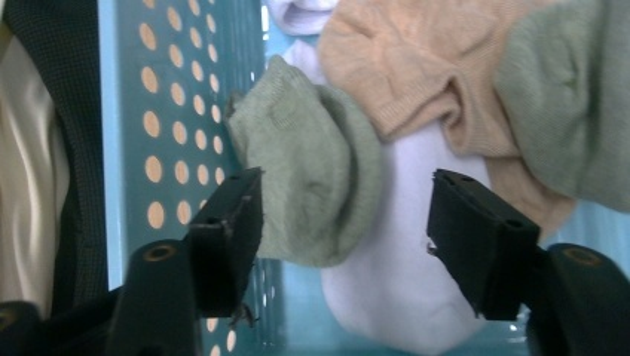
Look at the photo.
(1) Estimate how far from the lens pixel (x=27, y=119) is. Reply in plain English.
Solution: About 19.2 centimetres from the camera.
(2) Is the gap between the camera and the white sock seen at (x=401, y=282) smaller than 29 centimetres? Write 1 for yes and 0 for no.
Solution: 1
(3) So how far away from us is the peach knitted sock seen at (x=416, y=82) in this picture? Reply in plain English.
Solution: It's roughly 13.3 centimetres from the lens.
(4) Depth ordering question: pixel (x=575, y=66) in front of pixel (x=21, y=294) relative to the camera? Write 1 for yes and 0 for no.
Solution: 1
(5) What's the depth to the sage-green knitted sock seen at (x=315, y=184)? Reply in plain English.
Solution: Roughly 12.3 centimetres from the viewpoint.
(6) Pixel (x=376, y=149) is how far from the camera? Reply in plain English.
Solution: 12.2 centimetres from the camera.
